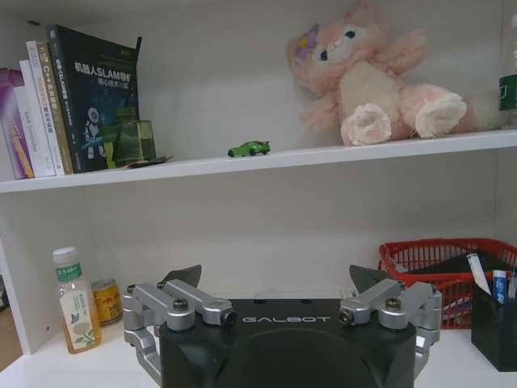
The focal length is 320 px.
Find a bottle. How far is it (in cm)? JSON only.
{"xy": [74, 300], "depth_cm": 59.7}
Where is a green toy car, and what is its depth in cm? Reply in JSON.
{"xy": [248, 149], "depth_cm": 54.3}
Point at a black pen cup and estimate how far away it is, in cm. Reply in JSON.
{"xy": [492, 315], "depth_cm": 47.0}
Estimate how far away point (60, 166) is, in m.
0.59
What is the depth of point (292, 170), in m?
0.71
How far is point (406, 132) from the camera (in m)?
0.55
